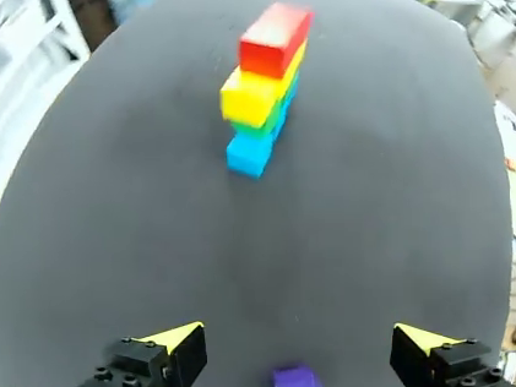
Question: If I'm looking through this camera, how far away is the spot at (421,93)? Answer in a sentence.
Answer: In camera coordinates, the spot at (421,93) has a depth of 11.6 inches.

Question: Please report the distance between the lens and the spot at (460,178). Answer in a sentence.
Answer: Relative to the camera, the spot at (460,178) sits at a depth of 9.6 inches.

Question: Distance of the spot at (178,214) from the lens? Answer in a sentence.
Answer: Measured from the camera, the spot at (178,214) is 8.6 inches away.

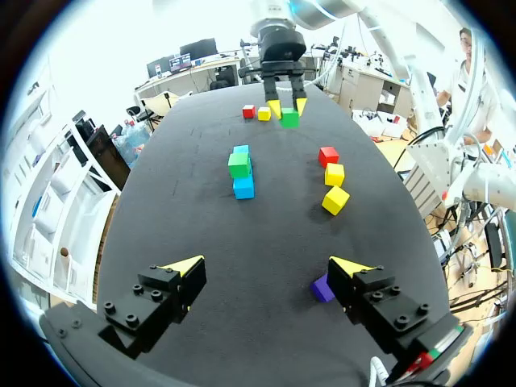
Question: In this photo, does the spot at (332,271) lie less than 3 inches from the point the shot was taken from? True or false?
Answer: false

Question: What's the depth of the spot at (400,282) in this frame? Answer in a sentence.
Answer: The estimated depth of the spot at (400,282) from the camera is 7.1 inches.

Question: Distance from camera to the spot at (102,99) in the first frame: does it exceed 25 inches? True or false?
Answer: false

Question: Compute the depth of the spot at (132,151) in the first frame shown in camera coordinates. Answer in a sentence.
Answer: The estimated depth of the spot at (132,151) in the first frame shown from the camera is 9.5 inches.

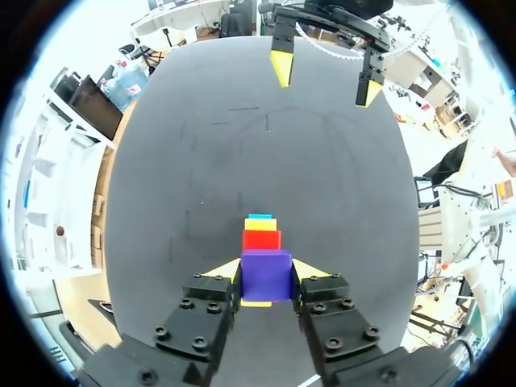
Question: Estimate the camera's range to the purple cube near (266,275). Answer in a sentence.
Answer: The distance between the lens and the purple cube near (266,275) is 3.7 inches.

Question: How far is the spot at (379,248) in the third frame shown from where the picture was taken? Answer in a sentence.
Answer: In camera coordinates, the spot at (379,248) in the third frame shown has a depth of 9.8 inches.

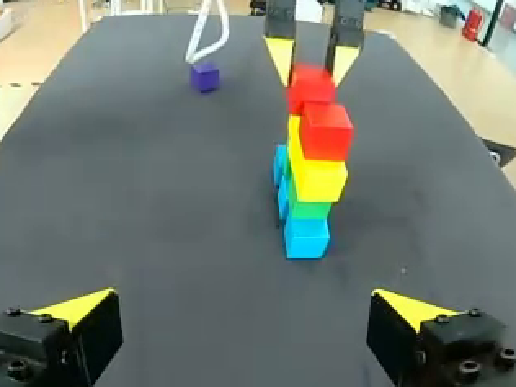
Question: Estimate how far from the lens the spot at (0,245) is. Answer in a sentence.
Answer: The camera is separated from the spot at (0,245) by 9.9 inches.

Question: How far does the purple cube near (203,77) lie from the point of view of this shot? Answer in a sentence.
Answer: From where the picture was taken, the purple cube near (203,77) is about 17.2 inches away.

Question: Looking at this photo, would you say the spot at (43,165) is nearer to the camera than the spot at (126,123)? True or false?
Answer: true

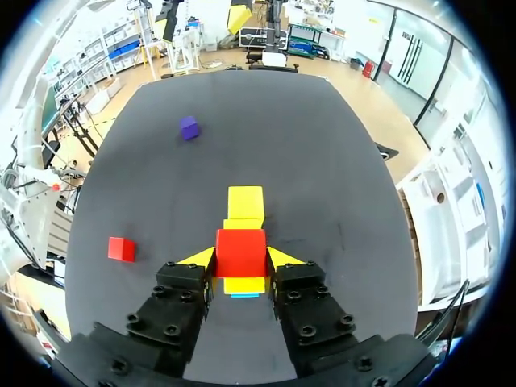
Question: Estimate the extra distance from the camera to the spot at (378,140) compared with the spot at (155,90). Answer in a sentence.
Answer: How much farther the spot at (378,140) is than the spot at (155,90) from the camera: 41.9 inches.

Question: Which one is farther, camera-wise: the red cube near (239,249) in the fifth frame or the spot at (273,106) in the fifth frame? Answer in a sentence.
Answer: Checking the red cube near (239,249) in the fifth frame against the spot at (273,106) in the fifth frame, the farther from the camera turns out to be the spot at (273,106) in the fifth frame.

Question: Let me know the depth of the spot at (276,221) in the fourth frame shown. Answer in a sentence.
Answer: The estimated depth of the spot at (276,221) in the fourth frame shown from the camera is 12.4 inches.

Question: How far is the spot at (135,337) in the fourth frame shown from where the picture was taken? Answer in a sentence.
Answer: From where the picture was taken, the spot at (135,337) in the fourth frame shown is about 8.8 inches away.

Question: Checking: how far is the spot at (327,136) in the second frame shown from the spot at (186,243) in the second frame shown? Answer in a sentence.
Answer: The estimated distance from the spot at (186,243) in the second frame shown to the spot at (327,136) in the second frame shown is 15.6 inches.

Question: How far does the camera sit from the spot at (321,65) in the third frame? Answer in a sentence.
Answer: Seen from the camera, the spot at (321,65) in the third frame lies at a depth of 13.4 inches.

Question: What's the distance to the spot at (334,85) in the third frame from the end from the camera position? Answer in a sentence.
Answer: The spot at (334,85) in the third frame from the end is at a depth of 12.8 inches.

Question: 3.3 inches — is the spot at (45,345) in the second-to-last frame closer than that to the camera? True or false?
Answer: true

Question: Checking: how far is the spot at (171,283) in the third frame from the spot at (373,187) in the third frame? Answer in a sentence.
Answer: Measured in 3D, the distance from the spot at (171,283) in the third frame to the spot at (373,187) in the third frame is 15.6 inches.

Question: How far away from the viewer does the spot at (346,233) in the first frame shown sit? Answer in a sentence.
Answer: In camera coordinates, the spot at (346,233) in the first frame shown has a depth of 8.4 inches.

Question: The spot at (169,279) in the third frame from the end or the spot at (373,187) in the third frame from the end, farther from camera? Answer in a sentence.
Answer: Between the spot at (373,187) in the third frame from the end and the spot at (169,279) in the third frame from the end, the one that lies farther from the camera is the spot at (373,187) in the third frame from the end.

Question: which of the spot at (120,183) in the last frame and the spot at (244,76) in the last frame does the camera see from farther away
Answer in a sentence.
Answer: Comparing the spot at (120,183) in the last frame with the spot at (244,76) in the last frame, the object at greater depth is the spot at (244,76) in the last frame.

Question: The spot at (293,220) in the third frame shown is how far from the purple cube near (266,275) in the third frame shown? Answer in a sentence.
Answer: The direct distance between the purple cube near (266,275) in the third frame shown and the spot at (293,220) in the third frame shown works out to 6.6 inches.

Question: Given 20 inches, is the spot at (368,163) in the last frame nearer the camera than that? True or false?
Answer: true

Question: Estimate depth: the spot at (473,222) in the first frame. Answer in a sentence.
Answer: Measured from the camera, the spot at (473,222) in the first frame is 8.7 inches away.

